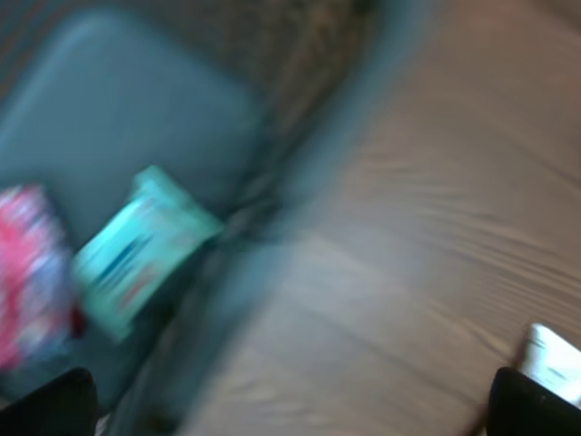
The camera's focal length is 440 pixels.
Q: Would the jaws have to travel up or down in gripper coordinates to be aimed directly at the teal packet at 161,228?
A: down
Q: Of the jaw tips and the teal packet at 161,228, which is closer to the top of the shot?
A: the teal packet at 161,228
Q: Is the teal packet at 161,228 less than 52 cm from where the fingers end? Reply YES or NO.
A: YES
